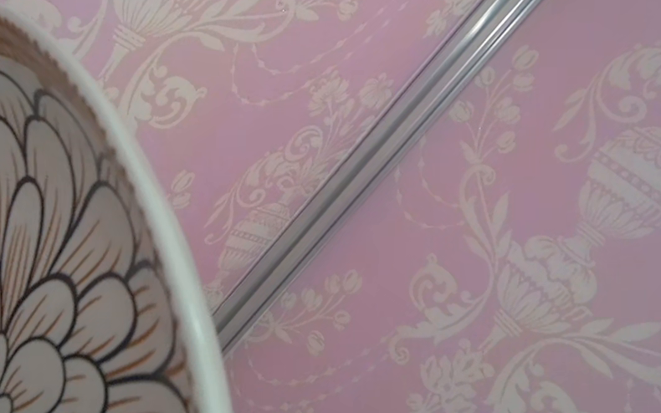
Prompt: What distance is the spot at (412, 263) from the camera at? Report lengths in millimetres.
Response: 616 millimetres.

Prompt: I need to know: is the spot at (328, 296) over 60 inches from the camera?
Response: No.

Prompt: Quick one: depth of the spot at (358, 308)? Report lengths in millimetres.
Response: 635 millimetres.

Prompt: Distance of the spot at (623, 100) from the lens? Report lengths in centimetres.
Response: 55.4 centimetres.

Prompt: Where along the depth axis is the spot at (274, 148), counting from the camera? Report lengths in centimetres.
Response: 54.9 centimetres.

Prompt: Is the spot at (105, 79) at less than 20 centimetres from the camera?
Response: No.

